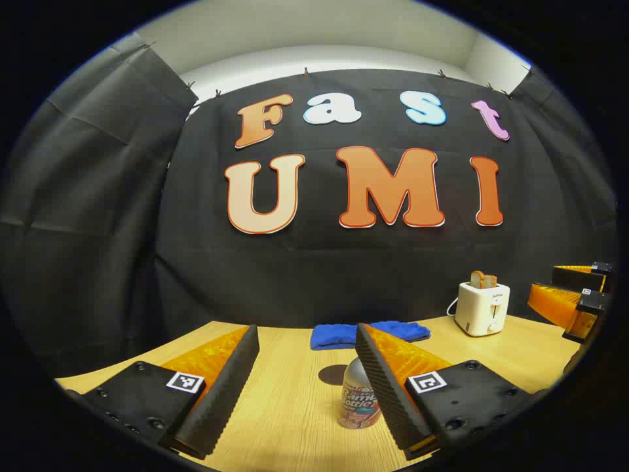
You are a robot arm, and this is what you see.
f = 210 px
Please compute the straight-line distance between pixel (450, 208) and pixel (226, 111). (in centimeters) Digits only.
Answer: 110.9
Could you work out the distance between pixel (124, 233) and pixel (191, 246)? (in centimeters) Digits only.
Answer: 27.6
What's the camera's distance to pixel (450, 208)? (in centimeters) Digits only.
Answer: 59.1
Calculate the distance from pixel (318, 103) to pixel (451, 356). (in centimeters) Digits only.
Answer: 107.4
Quick one: depth of pixel (451, 356)? (in centimeters) Digits only.
Answer: 32.8
Tell me whether pixel (226, 111) is closer to the camera than pixel (191, 246). Write 1 for yes and 0 for no.
Answer: 0
Is pixel (124, 233) nearer to the camera than pixel (207, 160), or the other way round?
Answer: pixel (124, 233)
